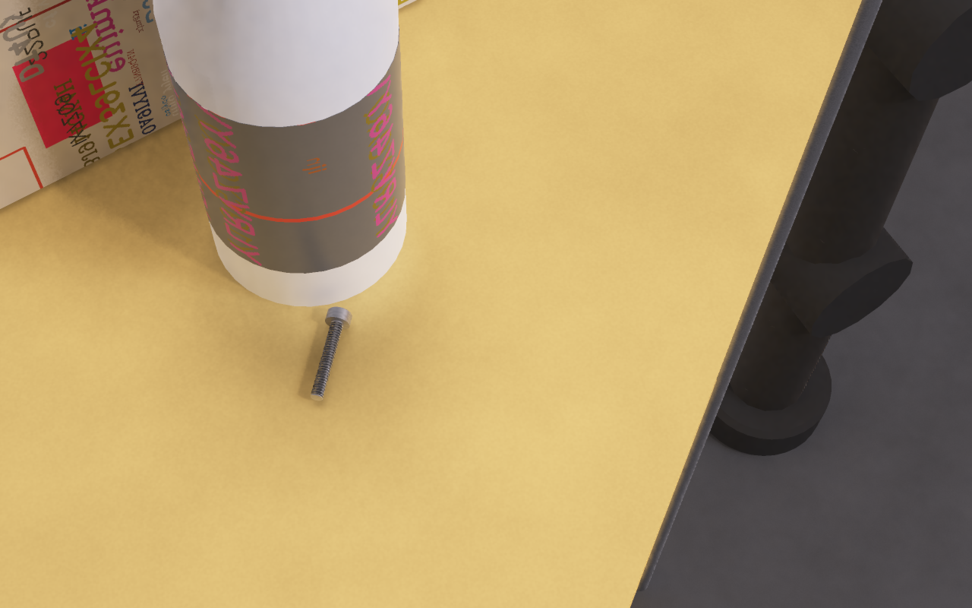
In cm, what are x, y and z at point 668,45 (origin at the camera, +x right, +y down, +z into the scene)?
(4.7, -6.7, 36.3)

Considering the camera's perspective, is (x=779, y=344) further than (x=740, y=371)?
No

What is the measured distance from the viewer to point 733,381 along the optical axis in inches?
36.51

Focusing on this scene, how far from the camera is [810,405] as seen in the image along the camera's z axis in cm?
92.8

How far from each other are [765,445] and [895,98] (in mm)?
353

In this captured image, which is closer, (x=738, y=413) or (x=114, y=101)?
(x=114, y=101)

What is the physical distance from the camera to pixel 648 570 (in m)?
0.863

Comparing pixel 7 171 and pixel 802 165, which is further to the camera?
pixel 802 165

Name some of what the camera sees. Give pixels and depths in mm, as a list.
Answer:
- bolt (336, 325): 315 mm

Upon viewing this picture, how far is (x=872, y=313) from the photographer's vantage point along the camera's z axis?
39.56 inches

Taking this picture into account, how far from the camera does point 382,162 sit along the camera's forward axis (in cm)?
28.9

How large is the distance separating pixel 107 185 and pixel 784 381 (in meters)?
0.623

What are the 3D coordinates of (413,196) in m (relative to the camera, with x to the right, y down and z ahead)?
(-0.017, -0.026, 0.337)

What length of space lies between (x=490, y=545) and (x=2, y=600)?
101 millimetres

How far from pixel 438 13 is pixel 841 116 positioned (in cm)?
34.4

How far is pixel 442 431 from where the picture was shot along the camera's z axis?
0.307 m

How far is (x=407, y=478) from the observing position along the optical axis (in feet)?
0.988

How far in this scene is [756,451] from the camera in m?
0.938
